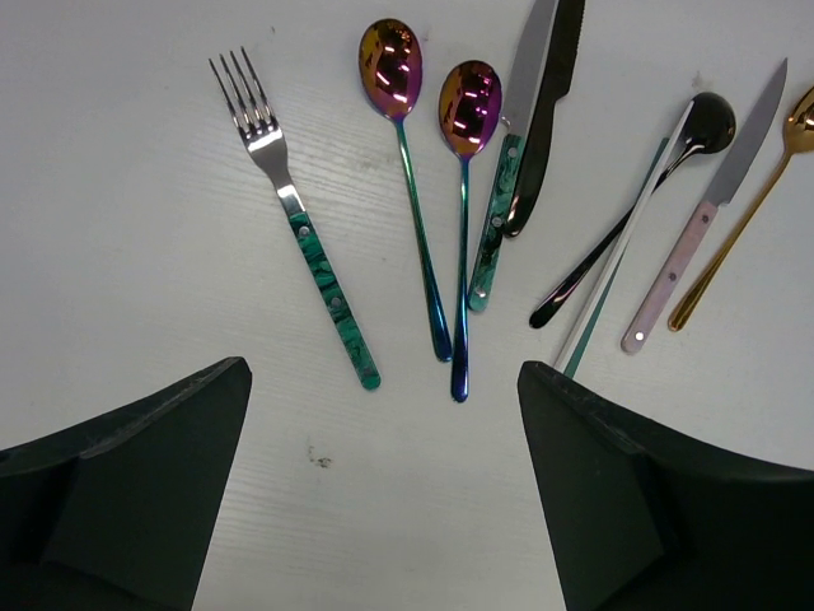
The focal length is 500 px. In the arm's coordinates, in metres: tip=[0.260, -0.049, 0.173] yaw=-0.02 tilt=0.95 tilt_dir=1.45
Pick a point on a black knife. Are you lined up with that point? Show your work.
Black knife: pixel (547, 115)
Spot straight below the gripper: (356, 355)
Gap right in the image ≈ 0.121 m
Gap up in the image ≈ 0.154 m
Image right, in the arm's axes = (cos(yaw), sin(yaw)) = (cos(-0.02), sin(-0.02)) = (1.000, -0.020)
Image up, in the arm's axes = (-sin(yaw), cos(yaw)) = (0.020, 1.000)
Move = gap right × image right + gap up × image up = 0.121 × (1.000, -0.020) + 0.154 × (0.020, 1.000) = (0.124, 0.152) m
New position = tip + move = (0.260, -0.049) + (0.124, 0.152) = (0.384, 0.103) m
Distance to move = √(0.124² + 0.152²) = 0.196 m
Lined up (within 0.02 m)? 0.196 ≥ 0.02, so no
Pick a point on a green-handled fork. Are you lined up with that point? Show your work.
Green-handled fork: pixel (299, 217)
Spot straight below the gripper: (356, 355)
Gap right in the image ≈ -0.035 m
Gap up in the image ≈ 0.081 m
Image right, in the arm's axes = (cos(yaw), sin(yaw)) = (cos(-0.02), sin(-0.02)) = (1.000, -0.020)
Image up, in the arm's axes = (-sin(yaw), cos(yaw)) = (0.020, 1.000)
Move = gap right × image right + gap up × image up = -0.035 × (1.000, -0.020) + 0.081 × (0.020, 1.000) = (-0.033, 0.082) m
New position = tip + move = (0.260, -0.049) + (-0.033, 0.082) = (0.227, 0.033) m
Distance to move = √((-0.033)² + 0.082²) = 0.088 m
Lined up (within 0.02 m)? 0.088 ≥ 0.02, so no
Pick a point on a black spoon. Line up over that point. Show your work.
Black spoon: pixel (706, 121)
Spot straight below the gripper: (356, 355)
Gap right in the image ≈ 0.227 m
Gap up in the image ≈ 0.155 m
Image right, in the arm's axes = (cos(yaw), sin(yaw)) = (cos(-0.02), sin(-0.02)) = (1.000, -0.020)
Image up, in the arm's axes = (-sin(yaw), cos(yaw)) = (0.020, 1.000)
Move = gap right × image right + gap up × image up = 0.227 × (1.000, -0.020) + 0.155 × (0.020, 1.000) = (0.230, 0.150) m
New position = tip + move = (0.260, -0.049) + (0.230, 0.150) = (0.490, 0.101) m
Distance to move = √(0.230² + 0.150²) = 0.275 m
Lined up before the move (within 0.02 m)? 0.275 ≥ 0.02, so no
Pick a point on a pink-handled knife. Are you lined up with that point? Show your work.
Pink-handled knife: pixel (693, 243)
Spot straight below the gripper: (356, 355)
Gap right in the image ≈ 0.223 m
Gap up in the image ≈ 0.074 m
Image right, in the arm's axes = (cos(yaw), sin(yaw)) = (cos(-0.02), sin(-0.02)) = (1.000, -0.020)
Image up, in the arm's axes = (-sin(yaw), cos(yaw)) = (0.020, 1.000)
Move = gap right × image right + gap up × image up = 0.223 × (1.000, -0.020) + 0.074 × (0.020, 1.000) = (0.224, 0.070) m
New position = tip + move = (0.260, -0.049) + (0.224, 0.070) = (0.484, 0.021) m
Distance to move = √(0.224² + 0.070²) = 0.235 m
Lined up (within 0.02 m)? 0.235 ≥ 0.02, so no
